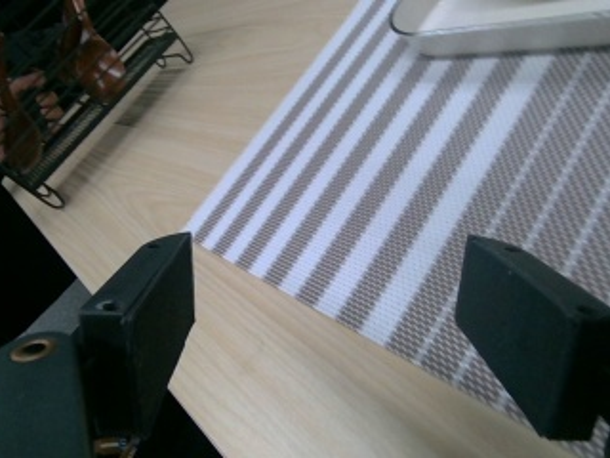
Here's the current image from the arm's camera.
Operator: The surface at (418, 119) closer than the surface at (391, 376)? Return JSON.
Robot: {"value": false}
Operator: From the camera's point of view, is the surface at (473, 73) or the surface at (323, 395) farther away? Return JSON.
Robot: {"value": "surface at (473, 73)"}
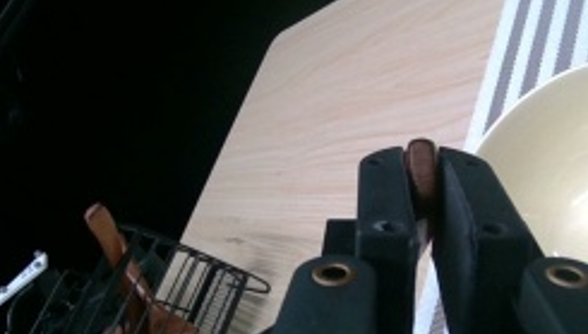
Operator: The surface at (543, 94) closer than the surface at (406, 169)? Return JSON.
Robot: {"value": false}
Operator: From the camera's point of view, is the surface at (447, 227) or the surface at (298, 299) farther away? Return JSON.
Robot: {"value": "surface at (447, 227)"}
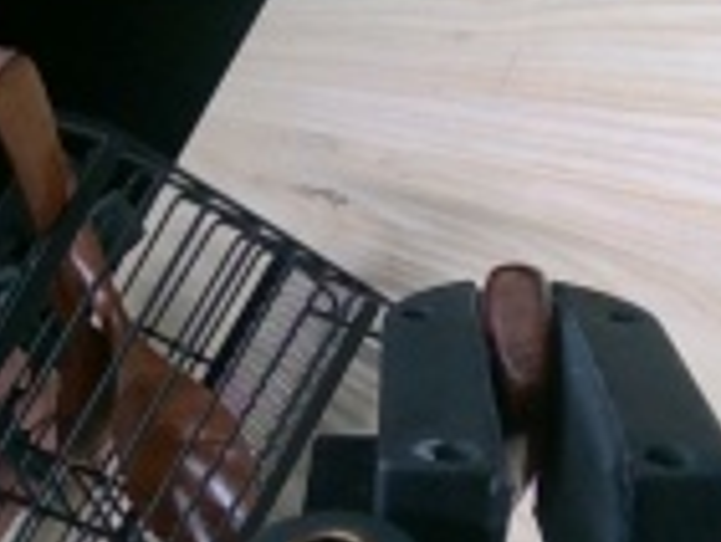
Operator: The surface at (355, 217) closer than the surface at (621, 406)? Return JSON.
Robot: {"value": false}
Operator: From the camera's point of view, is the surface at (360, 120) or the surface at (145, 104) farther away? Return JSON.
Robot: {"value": "surface at (145, 104)"}
